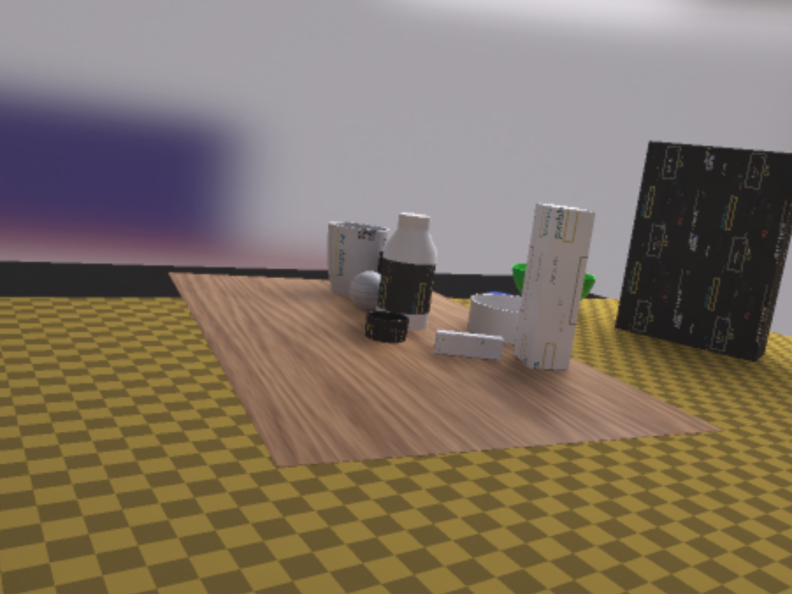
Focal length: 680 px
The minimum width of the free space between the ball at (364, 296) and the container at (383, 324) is 6.8 cm.
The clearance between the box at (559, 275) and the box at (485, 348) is 1.8 cm.
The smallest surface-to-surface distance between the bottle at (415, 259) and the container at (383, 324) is 2.1 cm.
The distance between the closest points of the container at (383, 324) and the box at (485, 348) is 3.0 cm.
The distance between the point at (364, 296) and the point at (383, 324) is 10.6 cm.
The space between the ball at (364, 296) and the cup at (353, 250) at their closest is 3.4 cm.
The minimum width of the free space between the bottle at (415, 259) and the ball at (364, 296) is 0.9 cm.
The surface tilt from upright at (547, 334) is 0°.
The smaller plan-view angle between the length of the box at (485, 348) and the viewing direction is 88°.
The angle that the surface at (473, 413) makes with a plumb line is 90°.
